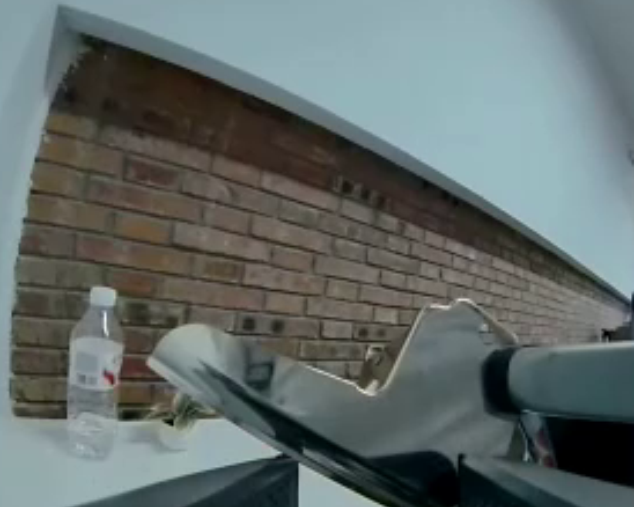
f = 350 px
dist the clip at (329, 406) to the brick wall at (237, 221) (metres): 0.752
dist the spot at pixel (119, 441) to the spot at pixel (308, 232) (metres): 0.630
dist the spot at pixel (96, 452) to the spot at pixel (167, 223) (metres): 0.469
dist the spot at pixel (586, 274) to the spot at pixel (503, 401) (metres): 2.615
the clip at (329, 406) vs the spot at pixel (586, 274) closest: clip at (329, 406)
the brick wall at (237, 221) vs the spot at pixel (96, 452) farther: brick wall at (237, 221)
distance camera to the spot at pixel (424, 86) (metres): 0.934
